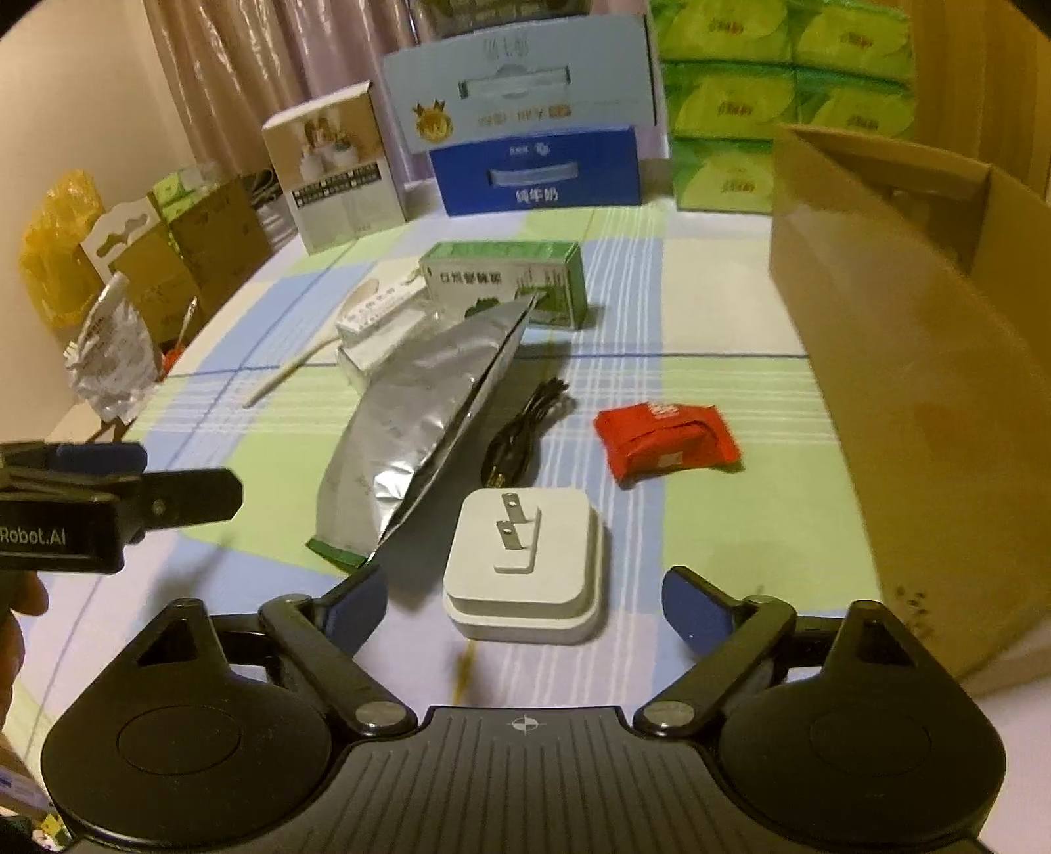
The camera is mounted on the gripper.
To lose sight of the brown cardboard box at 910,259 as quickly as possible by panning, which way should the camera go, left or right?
Left

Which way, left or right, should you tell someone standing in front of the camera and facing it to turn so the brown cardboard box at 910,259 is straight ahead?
Left

